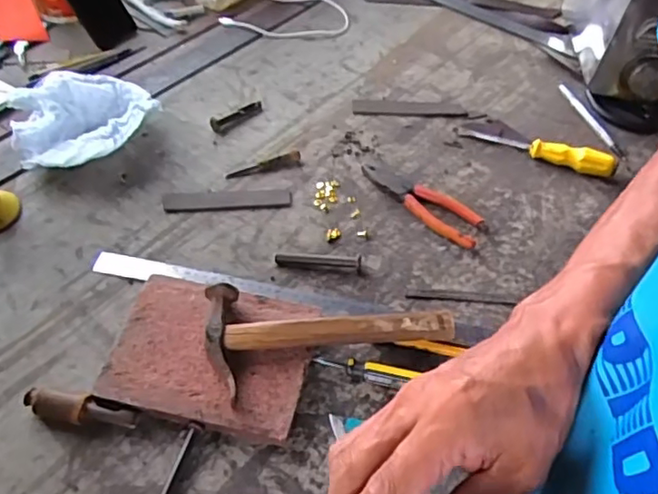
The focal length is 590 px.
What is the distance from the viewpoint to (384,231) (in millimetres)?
697

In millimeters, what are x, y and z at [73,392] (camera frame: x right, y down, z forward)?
(-235, 134, 547)

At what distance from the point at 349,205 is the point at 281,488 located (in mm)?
340

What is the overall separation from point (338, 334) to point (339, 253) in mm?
130

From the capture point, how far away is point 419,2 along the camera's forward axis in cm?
103.2

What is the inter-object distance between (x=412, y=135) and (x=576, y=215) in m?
0.235

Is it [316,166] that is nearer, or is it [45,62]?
[316,166]

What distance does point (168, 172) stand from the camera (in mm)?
746

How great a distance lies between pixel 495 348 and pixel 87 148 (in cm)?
59.0

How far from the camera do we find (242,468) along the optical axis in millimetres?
517

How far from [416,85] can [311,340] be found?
473 mm

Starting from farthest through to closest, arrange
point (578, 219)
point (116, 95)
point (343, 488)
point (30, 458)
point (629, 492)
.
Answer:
point (116, 95)
point (578, 219)
point (30, 458)
point (343, 488)
point (629, 492)

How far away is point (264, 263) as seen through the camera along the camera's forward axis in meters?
0.664

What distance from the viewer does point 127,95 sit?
2.624 feet

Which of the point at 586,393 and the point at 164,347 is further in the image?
the point at 164,347

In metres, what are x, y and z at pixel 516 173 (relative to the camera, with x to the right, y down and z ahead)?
(0.241, -0.094, 0.763)

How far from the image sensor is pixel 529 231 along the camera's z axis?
0.703 metres

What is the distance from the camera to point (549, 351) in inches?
11.06

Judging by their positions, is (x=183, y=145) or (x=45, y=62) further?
(x=45, y=62)

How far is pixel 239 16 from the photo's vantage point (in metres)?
0.974

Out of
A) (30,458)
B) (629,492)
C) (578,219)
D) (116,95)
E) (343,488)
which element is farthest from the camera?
(116,95)

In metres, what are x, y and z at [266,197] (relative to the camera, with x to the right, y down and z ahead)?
(-0.076, -0.060, 0.722)

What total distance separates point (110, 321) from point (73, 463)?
0.478 feet
